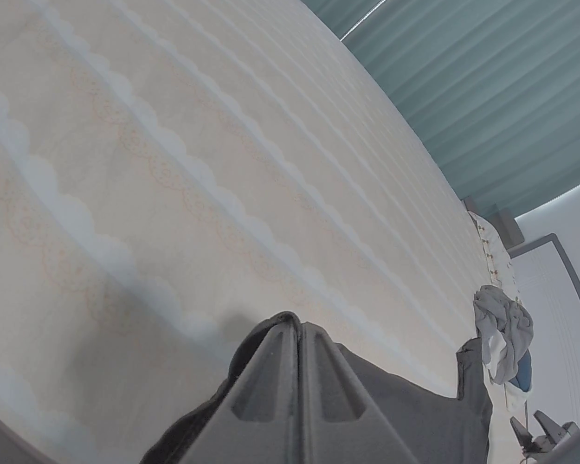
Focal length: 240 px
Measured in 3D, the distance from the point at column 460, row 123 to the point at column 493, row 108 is 8.8 inches.
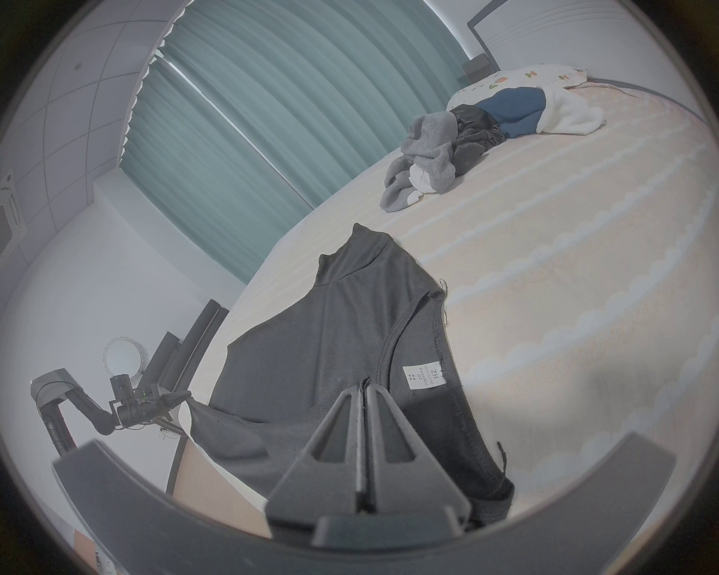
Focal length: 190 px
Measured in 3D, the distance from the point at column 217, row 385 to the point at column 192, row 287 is 85.3 inches.
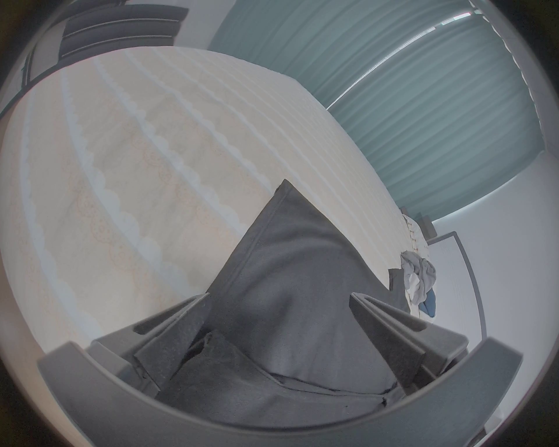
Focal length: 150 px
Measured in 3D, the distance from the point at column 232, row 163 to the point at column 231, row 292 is 5.9 inches.
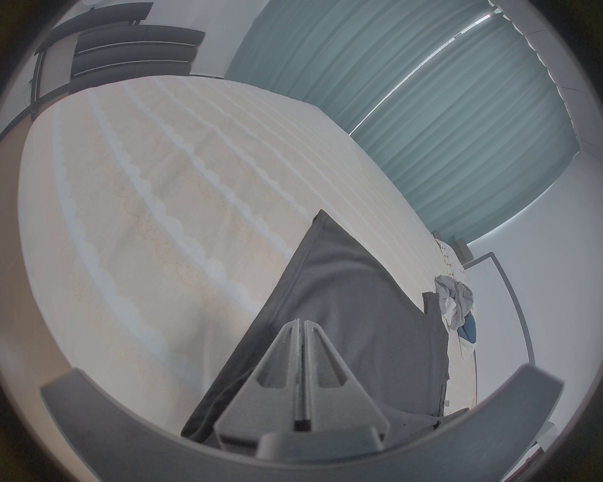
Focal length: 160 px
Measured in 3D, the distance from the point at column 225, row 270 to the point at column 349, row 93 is 66.1 inches.
